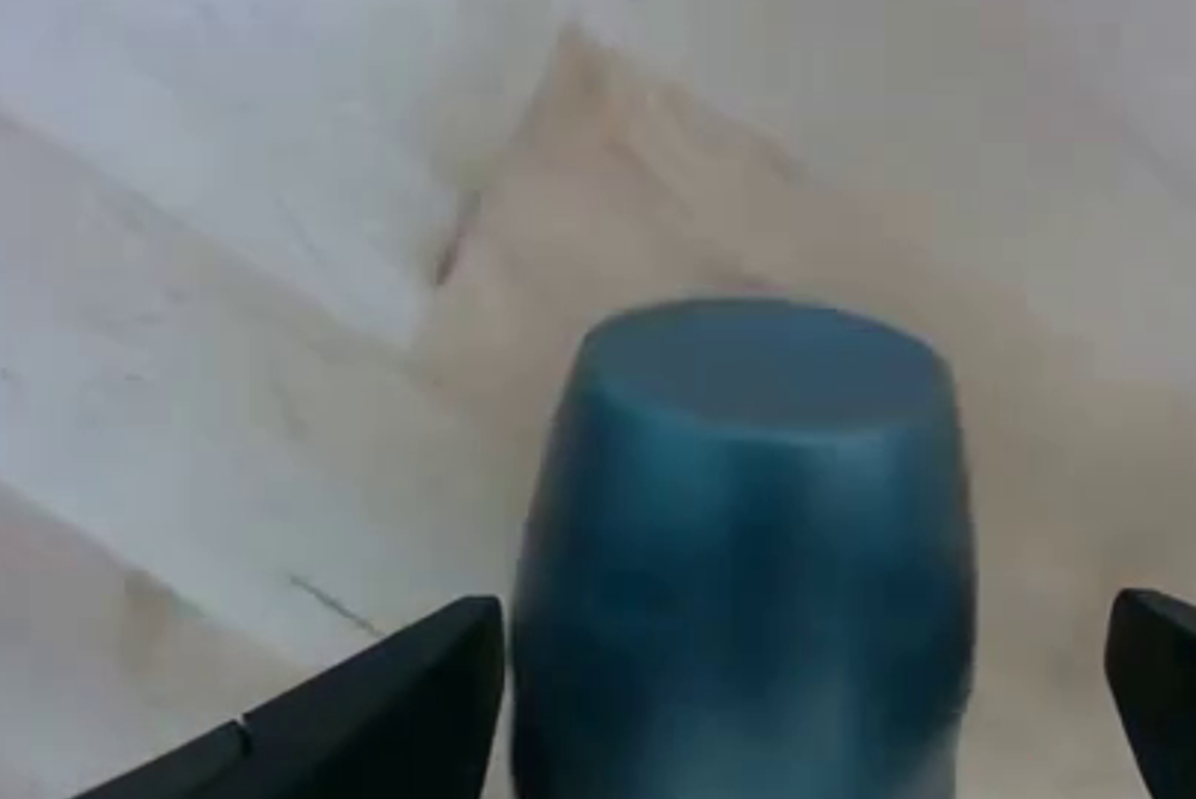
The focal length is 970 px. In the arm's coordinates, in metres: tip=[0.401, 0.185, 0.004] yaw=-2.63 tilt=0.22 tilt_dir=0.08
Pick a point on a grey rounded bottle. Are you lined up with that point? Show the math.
Grey rounded bottle: pixel (743, 637)
Where the gripper would land: (830, 649)
Gap right in the image: about -0.005 m
Gap up in the image: about 0.014 m
Image right, in the arm's axes = (cos(yaw), sin(yaw)) = (cos(-2.63), sin(-2.63)) = (-0.872, -0.490)
Image up, in the arm's axes = (-sin(yaw), cos(yaw)) = (0.490, -0.872)
Move = gap right * image right + gap up * image up = -0.005 * (-0.872, -0.490) + 0.014 * (0.490, -0.872) = (0.011, -0.010) m
New position = tip + move = (0.401, 0.185) + (0.011, -0.010) = (0.412, 0.175) m
Distance to move = sqrt(0.011^2 + (-0.010)^2) = 0.015 m
Lined up (within 0.02 m)? 0.015 < 0.02, so yes
